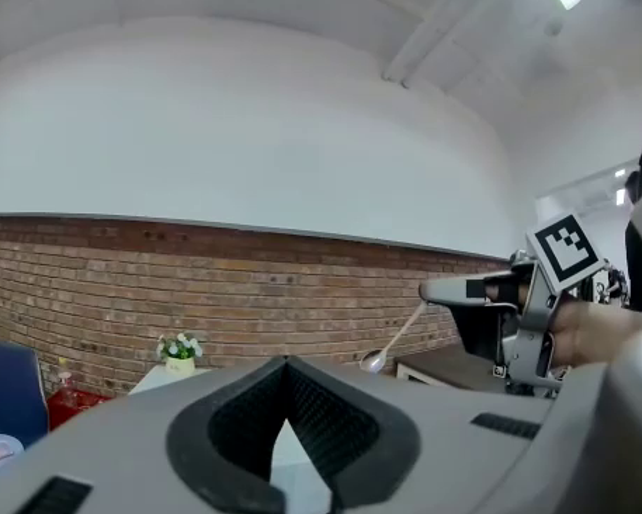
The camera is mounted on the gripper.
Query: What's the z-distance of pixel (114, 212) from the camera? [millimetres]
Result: That's 625 millimetres.
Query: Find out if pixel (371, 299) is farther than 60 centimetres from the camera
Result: yes
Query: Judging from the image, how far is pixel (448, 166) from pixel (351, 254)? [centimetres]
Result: It comes to 106.4 centimetres.
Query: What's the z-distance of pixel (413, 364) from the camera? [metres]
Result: It's roughly 1.099 metres from the lens.
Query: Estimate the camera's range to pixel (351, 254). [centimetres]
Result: Estimated at 118.1 centimetres.
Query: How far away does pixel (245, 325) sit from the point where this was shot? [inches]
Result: Looks like 36.3 inches.
